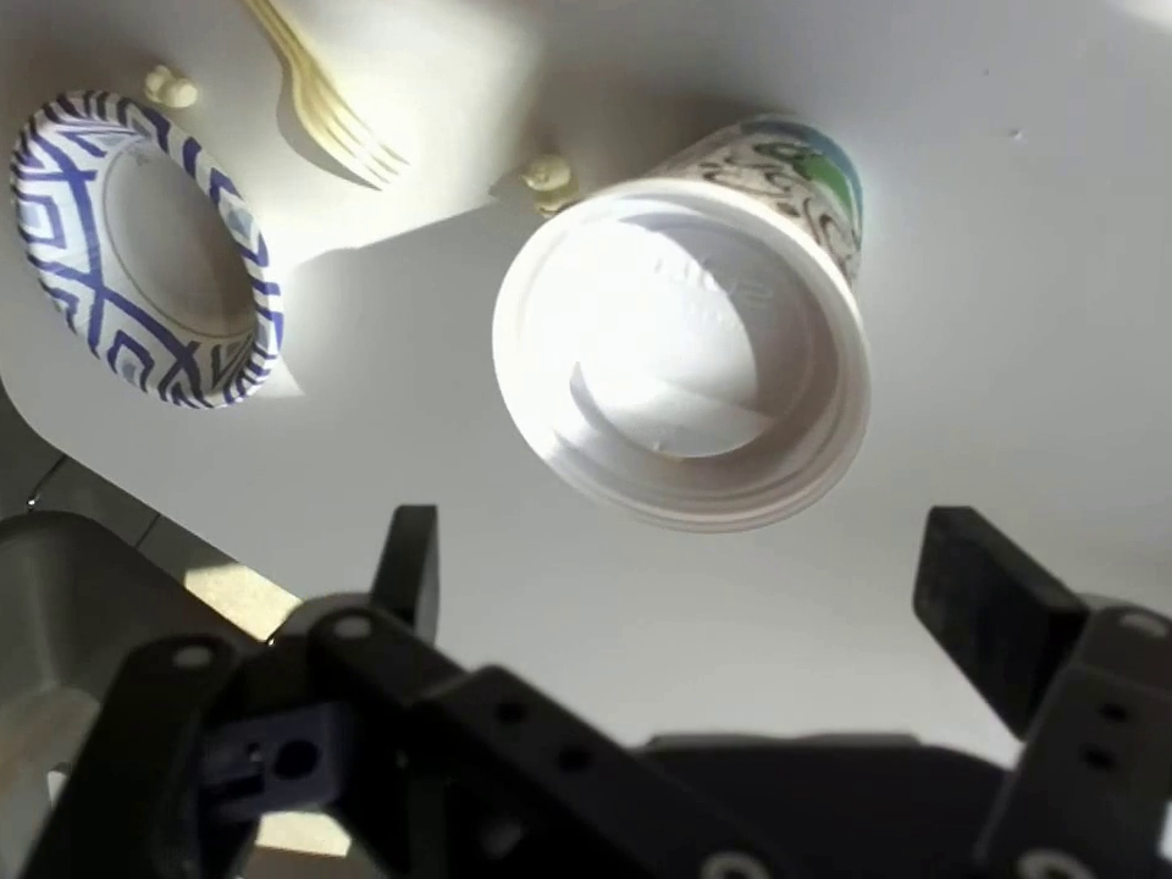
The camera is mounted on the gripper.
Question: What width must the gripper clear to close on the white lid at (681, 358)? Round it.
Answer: I'd put it at 9cm.

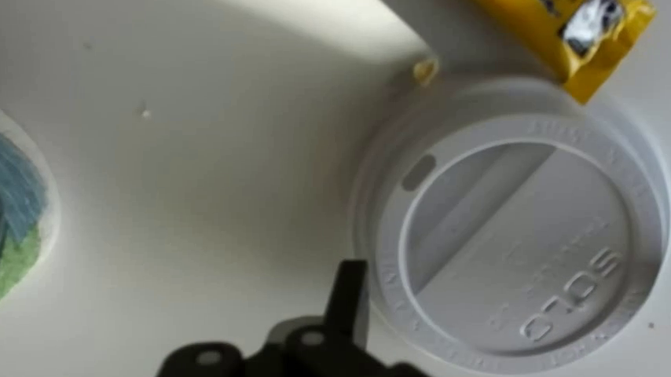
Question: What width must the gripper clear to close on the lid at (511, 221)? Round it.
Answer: I'd put it at 9cm.

